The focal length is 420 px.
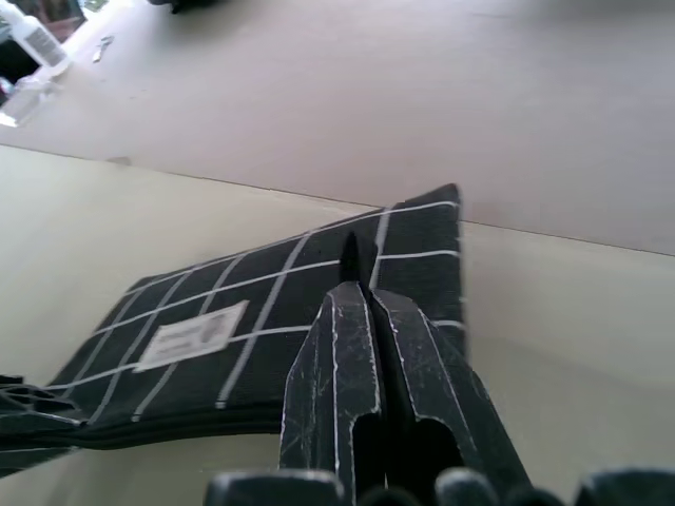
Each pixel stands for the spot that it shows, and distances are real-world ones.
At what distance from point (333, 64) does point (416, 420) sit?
0.320 m

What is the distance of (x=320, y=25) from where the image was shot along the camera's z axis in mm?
366

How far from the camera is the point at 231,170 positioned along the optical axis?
0.303 meters

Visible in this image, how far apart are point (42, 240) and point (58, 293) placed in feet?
0.279

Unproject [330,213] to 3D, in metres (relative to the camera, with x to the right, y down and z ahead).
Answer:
(-0.001, -0.023, 0.247)

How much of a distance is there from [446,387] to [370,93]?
267 mm

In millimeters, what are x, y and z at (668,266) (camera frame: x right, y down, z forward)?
(130, 5, 159)

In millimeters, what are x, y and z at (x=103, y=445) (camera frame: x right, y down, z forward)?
(-94, 80, 171)

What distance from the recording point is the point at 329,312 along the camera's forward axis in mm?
75

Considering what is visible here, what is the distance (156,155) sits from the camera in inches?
14.08

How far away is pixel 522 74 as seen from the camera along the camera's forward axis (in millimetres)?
253

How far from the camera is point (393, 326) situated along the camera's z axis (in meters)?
0.071

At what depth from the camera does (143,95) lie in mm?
438

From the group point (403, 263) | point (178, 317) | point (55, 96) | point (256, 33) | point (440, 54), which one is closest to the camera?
point (403, 263)

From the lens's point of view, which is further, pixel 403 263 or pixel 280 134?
pixel 280 134

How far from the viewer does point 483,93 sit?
0.256m

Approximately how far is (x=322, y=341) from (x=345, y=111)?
0.252 meters

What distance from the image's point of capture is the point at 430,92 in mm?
274

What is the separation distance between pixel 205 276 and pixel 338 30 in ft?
0.828

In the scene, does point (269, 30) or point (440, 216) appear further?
point (269, 30)

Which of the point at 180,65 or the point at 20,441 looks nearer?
the point at 20,441

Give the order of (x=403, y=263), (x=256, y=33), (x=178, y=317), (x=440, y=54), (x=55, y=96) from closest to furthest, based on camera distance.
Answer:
(x=403, y=263) < (x=178, y=317) < (x=440, y=54) < (x=256, y=33) < (x=55, y=96)

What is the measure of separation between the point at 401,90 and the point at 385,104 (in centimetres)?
1.6
